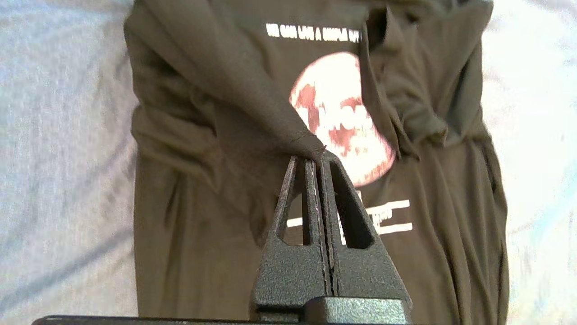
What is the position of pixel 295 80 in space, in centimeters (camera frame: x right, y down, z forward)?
(0.7, -8.5, 28.9)

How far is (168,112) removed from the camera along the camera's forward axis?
0.238 m

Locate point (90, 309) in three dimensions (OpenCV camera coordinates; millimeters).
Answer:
(-159, 115, 234)

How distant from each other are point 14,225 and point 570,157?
67.6 cm

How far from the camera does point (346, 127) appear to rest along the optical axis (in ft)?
1.004

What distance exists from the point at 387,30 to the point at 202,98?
0.194 metres

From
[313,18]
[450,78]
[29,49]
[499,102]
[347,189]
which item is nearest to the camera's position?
[347,189]

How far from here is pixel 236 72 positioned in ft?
0.546

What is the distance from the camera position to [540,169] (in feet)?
1.381

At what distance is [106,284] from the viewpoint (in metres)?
0.236

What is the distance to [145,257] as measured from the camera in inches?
9.27

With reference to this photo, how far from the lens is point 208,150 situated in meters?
0.244

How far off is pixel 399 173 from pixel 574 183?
1.100 ft

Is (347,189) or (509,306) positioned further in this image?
(509,306)

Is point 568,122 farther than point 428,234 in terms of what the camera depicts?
Yes

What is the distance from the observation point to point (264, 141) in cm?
15.6

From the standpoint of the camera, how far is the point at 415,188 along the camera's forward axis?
33.1 centimetres

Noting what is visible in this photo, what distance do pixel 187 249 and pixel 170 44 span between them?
0.162 meters

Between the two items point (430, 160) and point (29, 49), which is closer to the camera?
point (29, 49)

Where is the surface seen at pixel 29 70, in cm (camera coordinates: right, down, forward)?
(-19.3, -7.2, 21.7)

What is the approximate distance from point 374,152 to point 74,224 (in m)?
0.280

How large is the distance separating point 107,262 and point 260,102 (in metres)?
0.191

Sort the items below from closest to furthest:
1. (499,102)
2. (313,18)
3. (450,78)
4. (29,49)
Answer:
(29,49) → (313,18) → (450,78) → (499,102)
